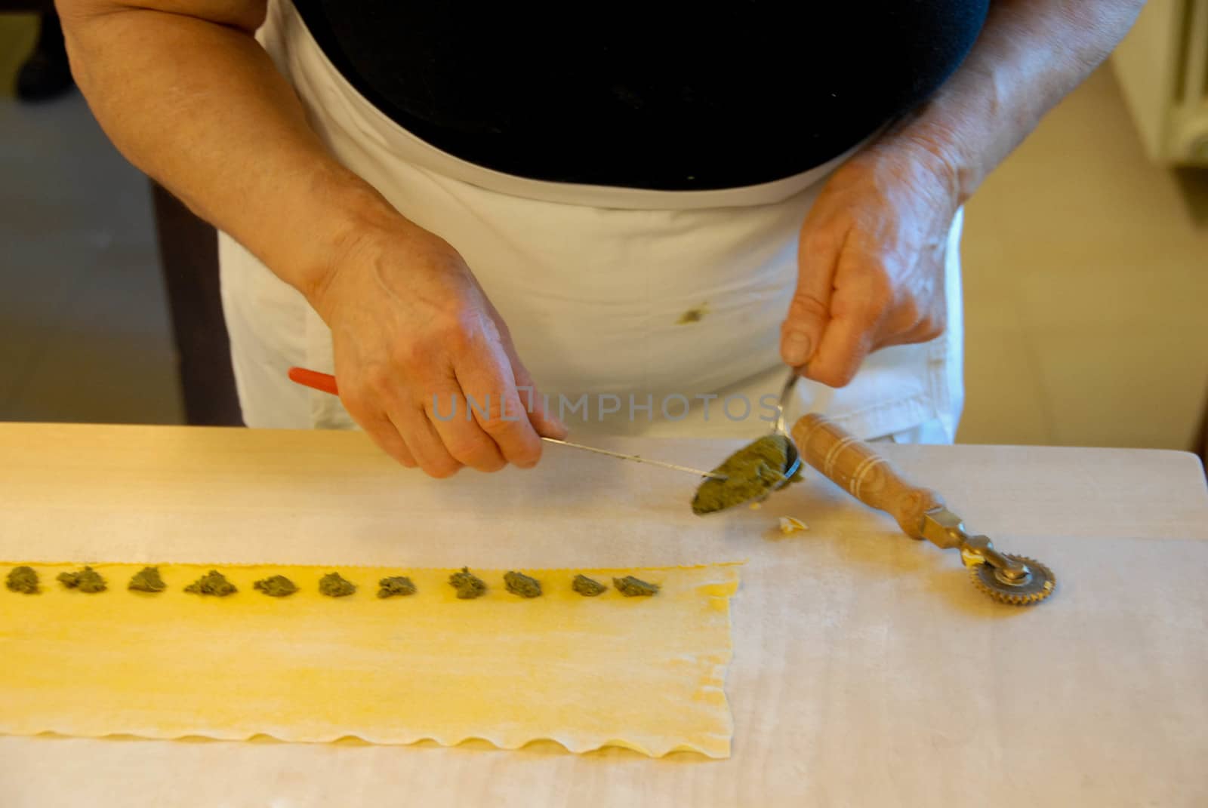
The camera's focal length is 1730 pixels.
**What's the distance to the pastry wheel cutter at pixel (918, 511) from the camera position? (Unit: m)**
0.853

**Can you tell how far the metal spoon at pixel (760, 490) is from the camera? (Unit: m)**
0.876

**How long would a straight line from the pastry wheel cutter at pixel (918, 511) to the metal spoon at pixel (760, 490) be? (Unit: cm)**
8.0

